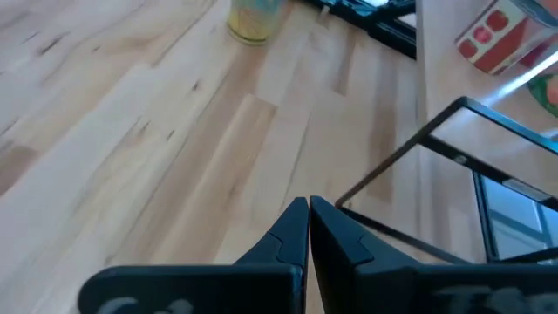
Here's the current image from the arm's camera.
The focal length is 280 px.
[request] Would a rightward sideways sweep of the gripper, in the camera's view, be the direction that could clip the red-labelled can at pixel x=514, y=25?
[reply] yes
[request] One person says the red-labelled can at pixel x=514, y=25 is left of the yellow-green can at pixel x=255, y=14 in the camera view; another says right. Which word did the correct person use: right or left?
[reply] right
